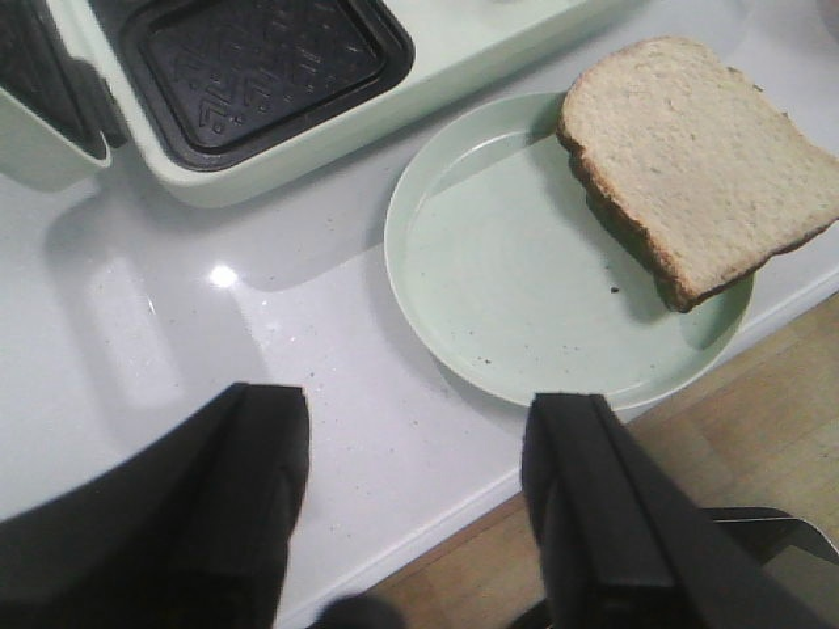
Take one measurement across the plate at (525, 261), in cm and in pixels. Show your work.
True size ≈ 17.8 cm
Edges: (419, 153), (678, 388)
Size in pixels = √((678 - 419)² + (388 - 153)²) = 350 px
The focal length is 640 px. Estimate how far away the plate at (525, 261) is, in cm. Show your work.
Depth = focal length × true size / size in pixels = 640 × 17.8 / 350 = 32.5 cm
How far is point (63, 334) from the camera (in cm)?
34.3
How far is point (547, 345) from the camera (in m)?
0.321
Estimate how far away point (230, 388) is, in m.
0.110
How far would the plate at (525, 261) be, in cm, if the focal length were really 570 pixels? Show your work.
Depth = focal length × true size / size in pixels = 570 × 17.8 / 350 = 29.0 cm
